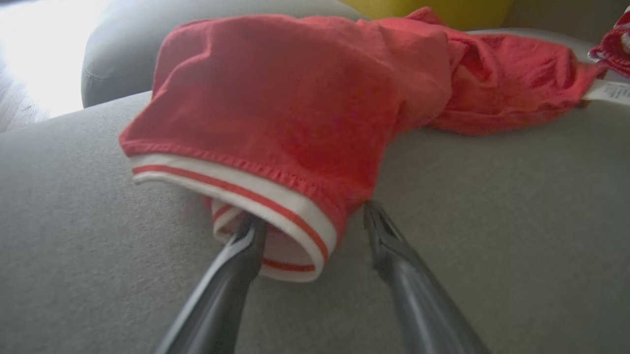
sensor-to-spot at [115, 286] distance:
0.098 m
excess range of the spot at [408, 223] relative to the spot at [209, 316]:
0.060 m
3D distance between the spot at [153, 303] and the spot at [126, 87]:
0.379 m
